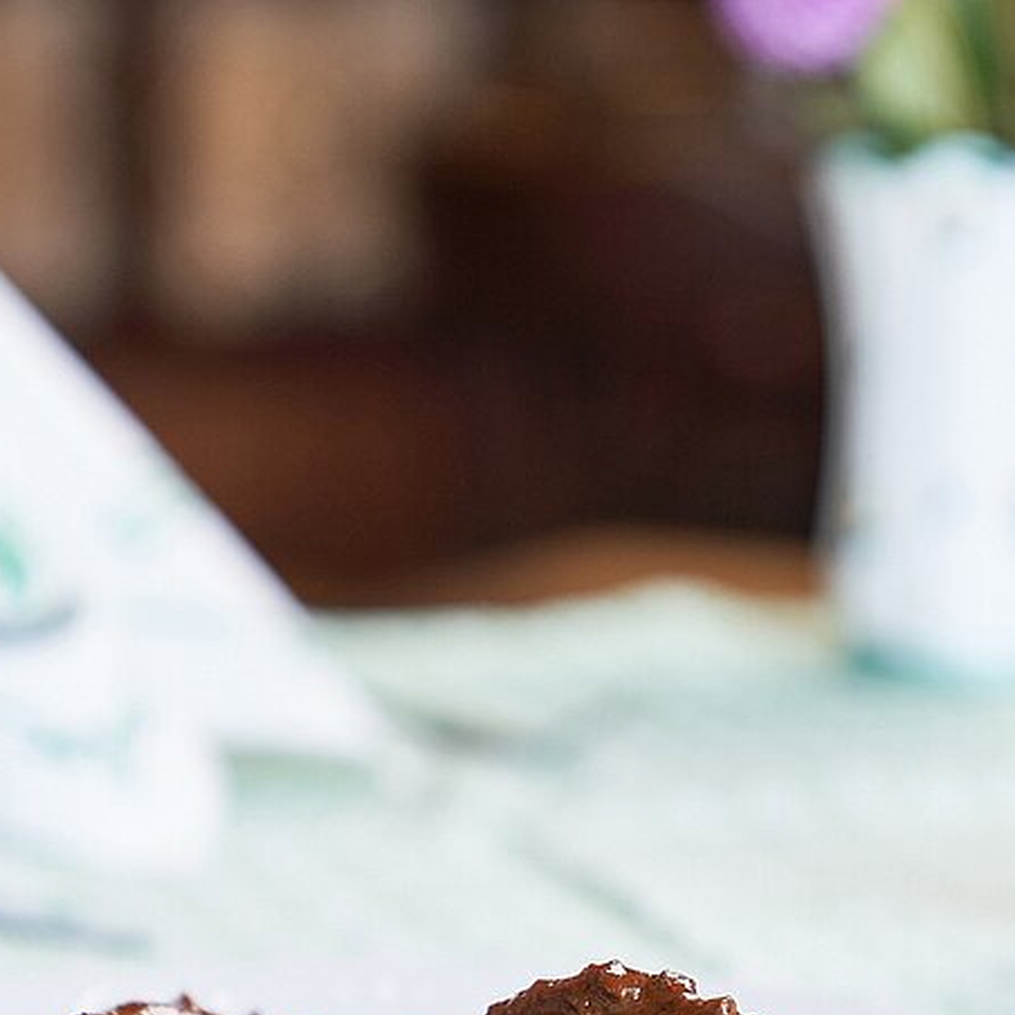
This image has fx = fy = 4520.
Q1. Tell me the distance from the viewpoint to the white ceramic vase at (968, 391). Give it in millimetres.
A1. approx. 1260 millimetres

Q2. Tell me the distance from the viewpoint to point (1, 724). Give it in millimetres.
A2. approx. 1060 millimetres

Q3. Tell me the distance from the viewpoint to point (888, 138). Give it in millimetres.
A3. approx. 1259 millimetres

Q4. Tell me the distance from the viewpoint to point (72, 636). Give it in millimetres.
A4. approx. 1054 millimetres

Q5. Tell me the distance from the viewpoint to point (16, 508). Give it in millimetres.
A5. approx. 1053 millimetres

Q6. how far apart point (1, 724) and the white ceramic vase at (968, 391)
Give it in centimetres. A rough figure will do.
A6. approx. 33 centimetres

